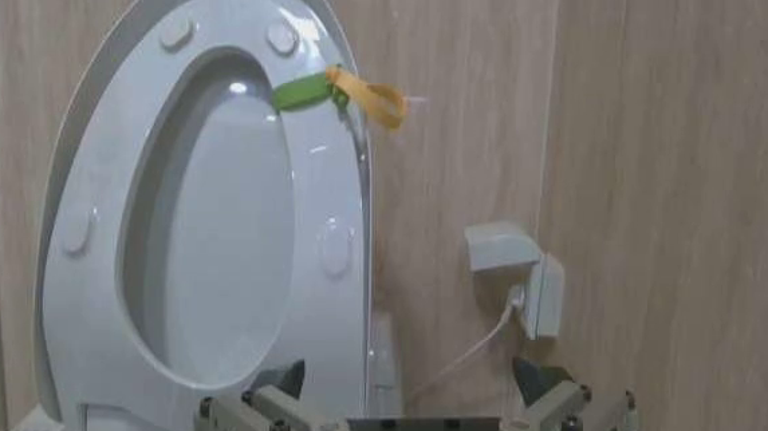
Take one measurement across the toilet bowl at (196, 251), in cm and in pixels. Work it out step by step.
Real span ≈ 37.7 cm
Edge pixels: (40, 248), (368, 256)
Span in the image = sqrt((368 - 40)^2 + (256 - 248)^2) = 328 px
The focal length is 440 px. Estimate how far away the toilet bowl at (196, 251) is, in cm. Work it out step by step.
Depth = focal length * real span / span in the image = 440 * 37.7 / 328 = 50.6 cm
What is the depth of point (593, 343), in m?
0.582
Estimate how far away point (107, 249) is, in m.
0.490
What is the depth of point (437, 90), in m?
0.802
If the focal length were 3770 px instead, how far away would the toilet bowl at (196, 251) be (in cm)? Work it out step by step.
Depth = focal length * real span / span in the image = 3770 * 37.7 / 328 = 433.3 cm
